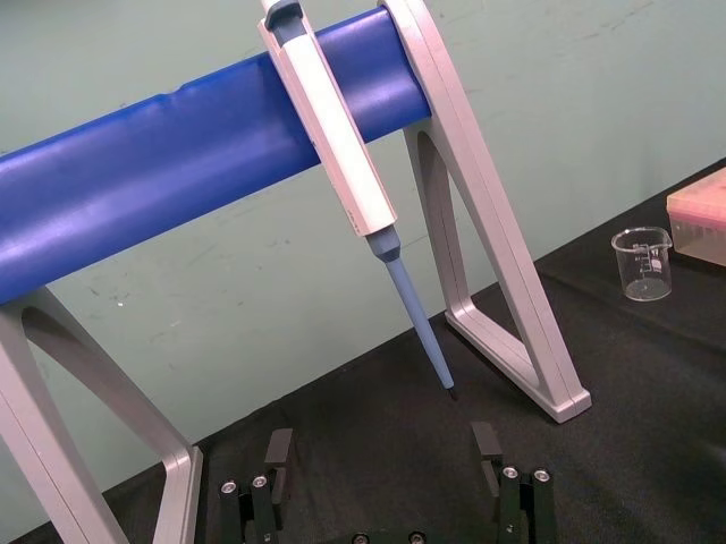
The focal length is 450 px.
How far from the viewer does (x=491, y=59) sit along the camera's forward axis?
662 millimetres

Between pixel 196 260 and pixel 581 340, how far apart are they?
501mm

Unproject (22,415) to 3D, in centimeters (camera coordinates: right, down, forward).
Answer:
(-18.1, 7.5, 23.4)

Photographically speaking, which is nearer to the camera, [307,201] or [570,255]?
[570,255]

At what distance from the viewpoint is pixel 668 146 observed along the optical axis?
32.13 inches

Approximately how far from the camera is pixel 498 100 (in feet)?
2.250

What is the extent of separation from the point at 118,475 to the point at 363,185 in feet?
2.292

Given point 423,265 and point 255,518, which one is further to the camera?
point 423,265

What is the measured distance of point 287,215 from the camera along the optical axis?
2.117 ft

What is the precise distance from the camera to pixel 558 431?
263mm

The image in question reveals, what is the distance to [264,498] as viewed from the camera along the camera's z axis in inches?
5.46

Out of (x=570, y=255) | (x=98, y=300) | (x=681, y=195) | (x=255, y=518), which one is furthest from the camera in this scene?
(x=98, y=300)

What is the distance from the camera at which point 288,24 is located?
21.5 centimetres

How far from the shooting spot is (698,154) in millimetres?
840

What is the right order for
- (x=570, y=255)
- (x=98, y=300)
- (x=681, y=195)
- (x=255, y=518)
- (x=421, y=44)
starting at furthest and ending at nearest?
(x=98, y=300), (x=570, y=255), (x=681, y=195), (x=421, y=44), (x=255, y=518)

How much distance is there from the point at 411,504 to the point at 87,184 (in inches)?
9.95

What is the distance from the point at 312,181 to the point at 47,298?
1.329 feet

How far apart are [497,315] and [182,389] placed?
504 millimetres

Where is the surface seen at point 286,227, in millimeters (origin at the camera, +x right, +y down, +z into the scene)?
(-116, -65, 650)

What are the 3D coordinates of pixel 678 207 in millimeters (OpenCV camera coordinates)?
(234, -48, 334)

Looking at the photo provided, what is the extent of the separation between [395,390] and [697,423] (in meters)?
0.195

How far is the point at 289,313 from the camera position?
0.688 metres

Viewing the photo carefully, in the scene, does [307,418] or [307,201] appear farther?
[307,201]
